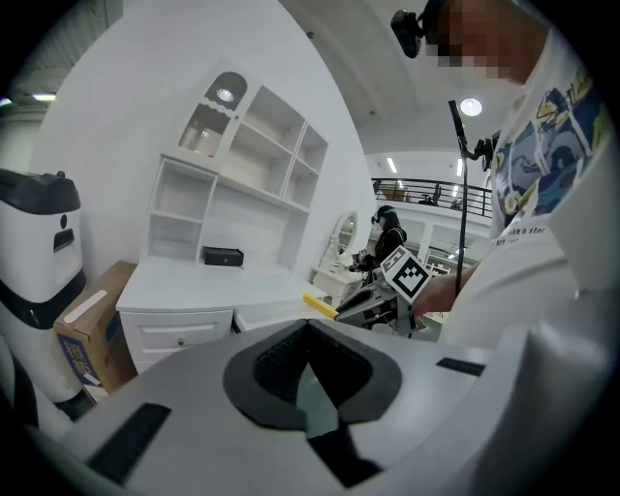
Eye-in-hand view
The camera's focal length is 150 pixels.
Find the depth of the balcony railing at 437,187. Tell me briefly. It's roughly 3.39 m from the lens.
Roughly how far is the spot at 352,312 from the balcony railing at 437,187 in the actual scene? Tell me briefly. 5.31 m
Using depth, how far is the spot at 245,274 from the spot at 418,135? Tell me briefly. 5.76 m
